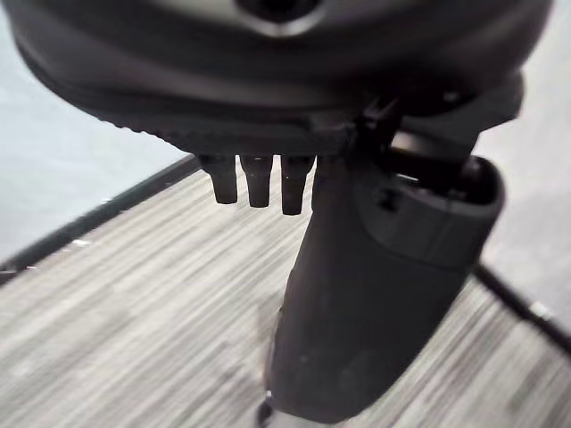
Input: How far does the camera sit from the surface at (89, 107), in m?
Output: roughly 0.060 meters
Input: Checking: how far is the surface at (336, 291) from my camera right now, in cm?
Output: roughly 7.2 centimeters
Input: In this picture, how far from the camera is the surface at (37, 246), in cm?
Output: roughly 62.1 centimeters
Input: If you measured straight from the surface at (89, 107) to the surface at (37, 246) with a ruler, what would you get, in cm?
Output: roughly 77.8 centimeters
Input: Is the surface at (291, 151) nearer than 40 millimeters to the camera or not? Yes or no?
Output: no
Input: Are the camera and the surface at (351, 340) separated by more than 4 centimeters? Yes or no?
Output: yes
